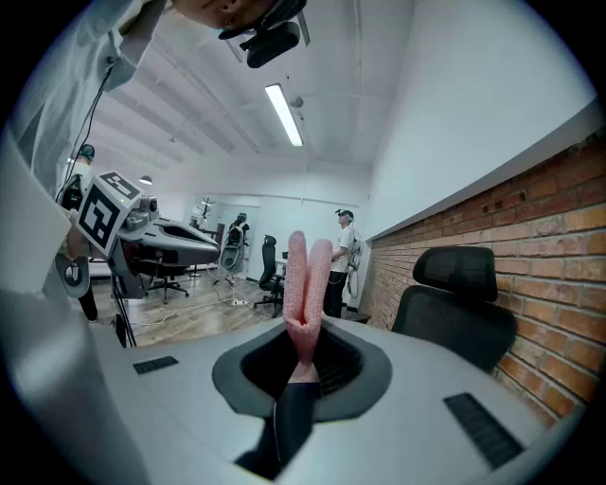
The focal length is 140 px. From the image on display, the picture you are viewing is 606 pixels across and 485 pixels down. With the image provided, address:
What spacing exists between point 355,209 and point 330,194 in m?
0.600

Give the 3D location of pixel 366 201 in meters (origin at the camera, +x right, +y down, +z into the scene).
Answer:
(1.261, -0.854, 2.699)

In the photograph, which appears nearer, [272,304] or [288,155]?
[272,304]

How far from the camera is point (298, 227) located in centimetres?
303.4

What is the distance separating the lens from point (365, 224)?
104.25 inches

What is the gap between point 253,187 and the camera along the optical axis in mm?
3359

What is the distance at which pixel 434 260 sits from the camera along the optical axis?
45.9 cm

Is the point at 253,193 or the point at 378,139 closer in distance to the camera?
the point at 378,139

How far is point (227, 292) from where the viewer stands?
2.361m

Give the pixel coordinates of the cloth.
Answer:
(305, 280)

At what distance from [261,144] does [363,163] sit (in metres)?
2.418

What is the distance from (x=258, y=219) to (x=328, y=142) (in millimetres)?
2314

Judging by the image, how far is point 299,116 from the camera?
1.997 metres

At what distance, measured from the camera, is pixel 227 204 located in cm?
365.3

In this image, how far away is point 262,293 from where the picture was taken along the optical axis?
269.0 centimetres

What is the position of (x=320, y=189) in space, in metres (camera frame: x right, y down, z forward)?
(0.342, -1.144, 2.938)

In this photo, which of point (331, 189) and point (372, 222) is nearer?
point (372, 222)

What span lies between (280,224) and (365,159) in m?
2.337
